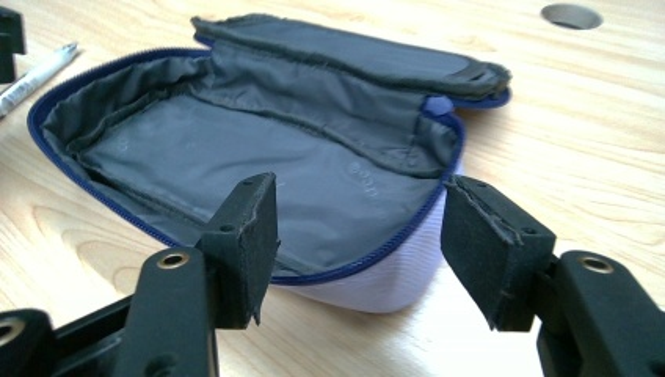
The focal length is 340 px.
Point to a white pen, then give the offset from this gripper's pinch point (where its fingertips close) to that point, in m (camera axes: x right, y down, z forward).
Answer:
(36, 71), offset (-0.245, -0.100, 0.159)

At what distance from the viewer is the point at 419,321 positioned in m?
0.15

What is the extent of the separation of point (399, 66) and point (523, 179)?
0.10 metres

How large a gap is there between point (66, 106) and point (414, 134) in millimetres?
195

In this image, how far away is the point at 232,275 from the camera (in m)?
0.07

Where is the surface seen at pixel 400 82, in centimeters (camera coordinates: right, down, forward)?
(3.7, -5.7, 18.5)

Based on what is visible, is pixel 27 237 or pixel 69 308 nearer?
pixel 69 308

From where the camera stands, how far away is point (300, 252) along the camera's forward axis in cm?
16.5

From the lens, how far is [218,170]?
7.84 inches

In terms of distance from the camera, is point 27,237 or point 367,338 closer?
point 367,338

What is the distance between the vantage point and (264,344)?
145 millimetres

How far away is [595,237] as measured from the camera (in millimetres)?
170

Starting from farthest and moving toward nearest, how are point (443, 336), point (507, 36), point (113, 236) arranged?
1. point (507, 36)
2. point (113, 236)
3. point (443, 336)

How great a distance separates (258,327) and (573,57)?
0.30 m

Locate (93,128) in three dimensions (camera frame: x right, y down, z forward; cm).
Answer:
(-14.7, -3.7, 20.9)

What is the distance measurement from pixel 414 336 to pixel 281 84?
6.45 inches

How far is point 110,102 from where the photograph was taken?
0.701ft

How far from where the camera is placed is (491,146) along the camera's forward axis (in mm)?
212
